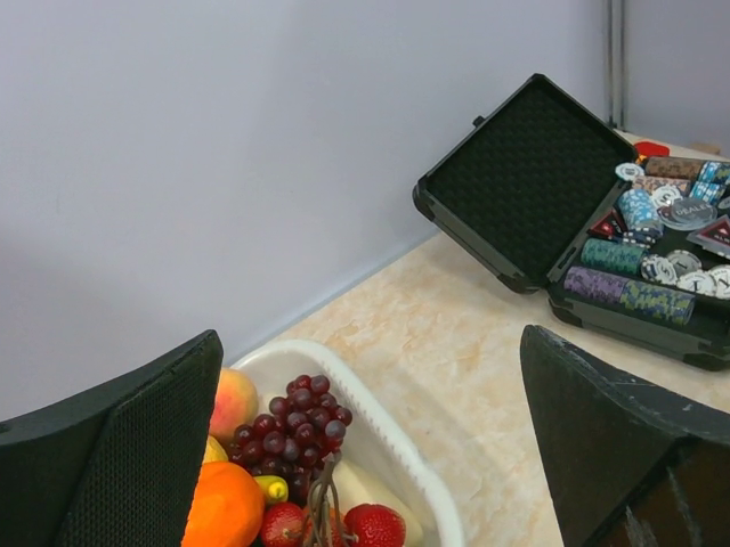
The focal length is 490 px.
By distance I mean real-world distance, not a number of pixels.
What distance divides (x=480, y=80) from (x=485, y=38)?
63 millimetres

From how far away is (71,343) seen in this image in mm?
678

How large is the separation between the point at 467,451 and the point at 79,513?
0.52m

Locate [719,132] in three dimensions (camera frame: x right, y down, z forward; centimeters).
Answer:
(61.0, -24.3, 82.9)

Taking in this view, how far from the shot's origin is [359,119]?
2.400 ft

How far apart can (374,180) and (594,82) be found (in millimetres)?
494

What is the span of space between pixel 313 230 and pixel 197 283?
0.19 meters

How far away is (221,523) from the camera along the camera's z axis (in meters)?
0.35

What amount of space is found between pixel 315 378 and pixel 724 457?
1.530 ft

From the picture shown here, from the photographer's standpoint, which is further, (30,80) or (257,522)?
(30,80)

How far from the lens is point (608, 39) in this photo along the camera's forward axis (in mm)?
884

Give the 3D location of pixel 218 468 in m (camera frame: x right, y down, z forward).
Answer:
(-0.116, 0.155, 0.390)

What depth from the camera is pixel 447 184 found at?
0.67m

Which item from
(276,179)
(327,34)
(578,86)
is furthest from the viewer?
(578,86)

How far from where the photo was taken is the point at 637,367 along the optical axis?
548mm

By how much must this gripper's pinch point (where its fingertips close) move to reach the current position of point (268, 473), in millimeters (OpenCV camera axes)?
(-90, 161, 296)

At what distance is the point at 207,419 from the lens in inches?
5.33

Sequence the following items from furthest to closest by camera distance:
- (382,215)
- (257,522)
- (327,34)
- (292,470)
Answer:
1. (382,215)
2. (327,34)
3. (292,470)
4. (257,522)

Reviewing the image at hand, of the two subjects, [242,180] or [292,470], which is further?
[242,180]

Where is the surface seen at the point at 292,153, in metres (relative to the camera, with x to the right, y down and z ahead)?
(-0.104, -0.172, 0.708)

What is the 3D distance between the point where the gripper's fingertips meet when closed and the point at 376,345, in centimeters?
56.5

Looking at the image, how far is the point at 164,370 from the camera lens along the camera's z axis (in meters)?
0.11

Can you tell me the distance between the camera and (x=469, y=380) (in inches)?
24.19

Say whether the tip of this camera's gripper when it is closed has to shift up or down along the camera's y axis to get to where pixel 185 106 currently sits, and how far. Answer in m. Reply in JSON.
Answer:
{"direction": "up", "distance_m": 0.228}

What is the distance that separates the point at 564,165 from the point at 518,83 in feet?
0.66

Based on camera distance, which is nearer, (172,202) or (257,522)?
(257,522)

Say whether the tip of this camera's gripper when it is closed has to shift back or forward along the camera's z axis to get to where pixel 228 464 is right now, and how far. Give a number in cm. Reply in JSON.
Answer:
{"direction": "forward", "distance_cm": 24.8}
